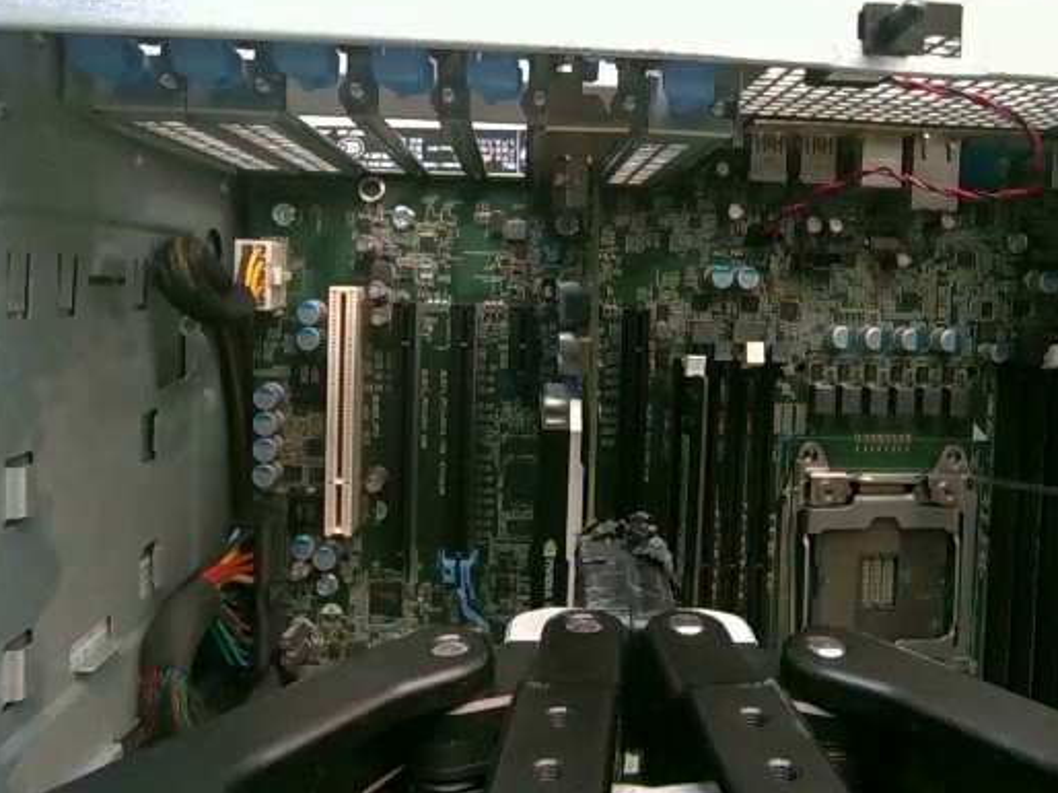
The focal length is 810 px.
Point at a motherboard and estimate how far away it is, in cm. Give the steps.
Position in the image: (744, 363)
Edges: (253, 394), (994, 399)
Apparent span = sqrt((994 - 253)^2 + (399 - 394)^2) = 741 px
Actual span: about 27.2 cm
Distance = focal length * actual span / apparent span = 810 * 27.2 / 741 = 29.7 cm
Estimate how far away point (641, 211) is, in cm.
29.5
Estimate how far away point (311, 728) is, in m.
0.082
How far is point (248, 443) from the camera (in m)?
0.283
